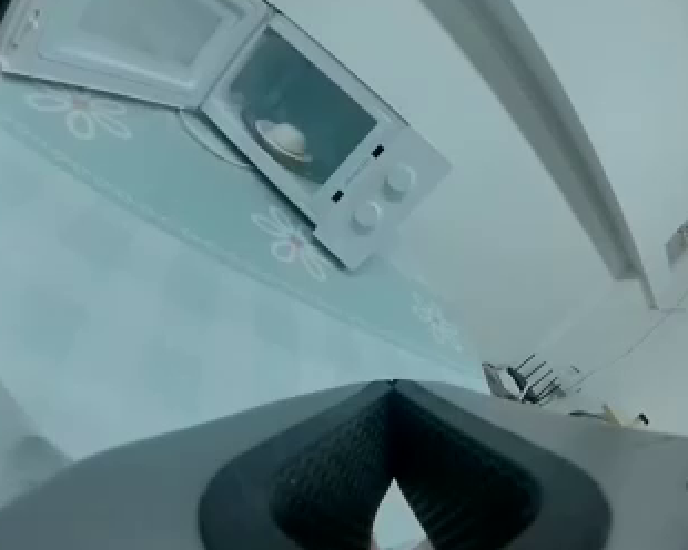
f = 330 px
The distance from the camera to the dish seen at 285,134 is 58.1cm.
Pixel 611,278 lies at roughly 184.6cm from the camera.
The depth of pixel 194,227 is 39.5cm.
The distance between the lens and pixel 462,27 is 83.0cm.
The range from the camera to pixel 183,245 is 36.1cm.
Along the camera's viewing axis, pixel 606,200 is 132.9cm out.
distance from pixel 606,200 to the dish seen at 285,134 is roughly 160.1cm
